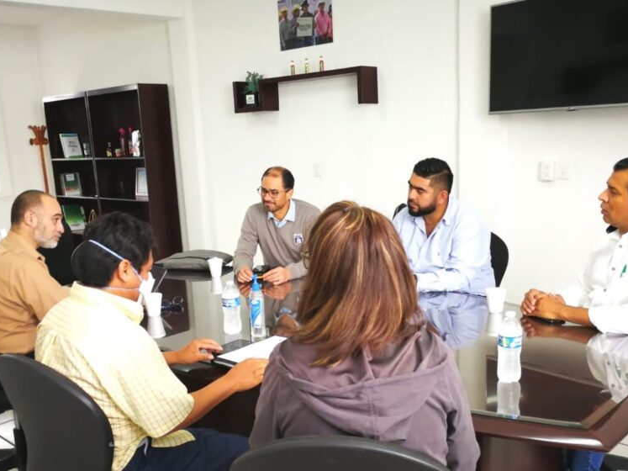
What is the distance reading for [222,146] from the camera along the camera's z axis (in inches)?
201

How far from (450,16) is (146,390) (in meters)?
2.97

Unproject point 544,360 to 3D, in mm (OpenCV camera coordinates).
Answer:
(632, 343, 1602)

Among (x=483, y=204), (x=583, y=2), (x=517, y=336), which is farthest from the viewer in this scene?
(x=483, y=204)

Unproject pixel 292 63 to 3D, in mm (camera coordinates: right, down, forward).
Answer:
(-164, -1290, 4397)

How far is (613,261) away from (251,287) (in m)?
1.42

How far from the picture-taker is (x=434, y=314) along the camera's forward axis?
6.86 feet

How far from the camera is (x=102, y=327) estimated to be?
4.52ft

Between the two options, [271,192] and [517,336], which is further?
[271,192]

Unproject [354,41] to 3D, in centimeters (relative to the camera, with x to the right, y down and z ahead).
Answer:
(28, -134, 404)

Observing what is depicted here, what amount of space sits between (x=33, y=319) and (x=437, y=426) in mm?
1804

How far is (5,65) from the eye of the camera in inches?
254

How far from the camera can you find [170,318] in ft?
7.36

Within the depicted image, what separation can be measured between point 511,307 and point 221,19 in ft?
12.0

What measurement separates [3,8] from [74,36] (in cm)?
78

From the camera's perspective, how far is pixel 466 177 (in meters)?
3.55

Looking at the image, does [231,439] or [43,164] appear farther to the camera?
[43,164]

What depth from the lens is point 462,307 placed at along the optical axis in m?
2.16

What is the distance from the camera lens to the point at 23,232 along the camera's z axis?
2384mm

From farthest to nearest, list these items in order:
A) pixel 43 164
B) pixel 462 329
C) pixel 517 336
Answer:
pixel 43 164
pixel 462 329
pixel 517 336

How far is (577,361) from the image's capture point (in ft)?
5.23

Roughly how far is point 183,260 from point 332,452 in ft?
7.57

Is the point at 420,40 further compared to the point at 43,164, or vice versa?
the point at 43,164
